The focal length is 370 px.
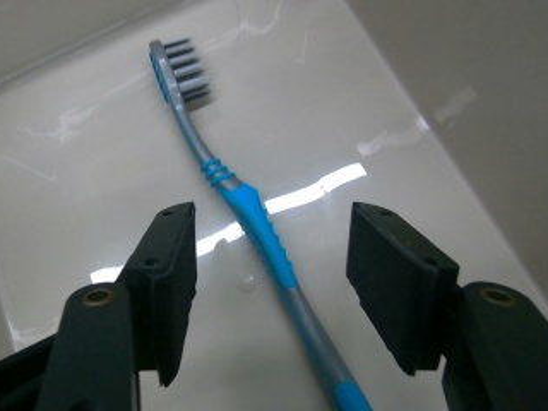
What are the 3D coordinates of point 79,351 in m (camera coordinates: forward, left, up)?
(0.052, 0.029, -0.022)

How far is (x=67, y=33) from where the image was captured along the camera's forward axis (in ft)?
0.479

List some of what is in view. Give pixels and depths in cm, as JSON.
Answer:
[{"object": "beige bin", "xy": [9, 110], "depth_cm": 14.9}]

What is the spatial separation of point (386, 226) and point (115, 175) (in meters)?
0.106

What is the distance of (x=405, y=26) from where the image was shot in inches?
5.23

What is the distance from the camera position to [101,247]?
136mm

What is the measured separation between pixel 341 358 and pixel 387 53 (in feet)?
0.371

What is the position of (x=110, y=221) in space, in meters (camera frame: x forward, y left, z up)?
(0.138, 0.063, -0.006)

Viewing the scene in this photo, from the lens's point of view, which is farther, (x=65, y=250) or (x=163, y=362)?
(x=65, y=250)

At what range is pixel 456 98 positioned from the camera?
12.7 cm

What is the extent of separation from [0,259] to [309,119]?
131 mm

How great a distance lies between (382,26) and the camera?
0.471 feet

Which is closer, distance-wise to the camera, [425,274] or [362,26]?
[425,274]

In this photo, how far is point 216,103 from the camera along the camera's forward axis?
0.484 feet

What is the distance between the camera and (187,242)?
3.48 inches

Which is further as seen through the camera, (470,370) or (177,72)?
(177,72)

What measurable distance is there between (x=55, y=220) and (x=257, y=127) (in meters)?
0.087

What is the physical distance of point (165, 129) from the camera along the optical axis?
0.145 m
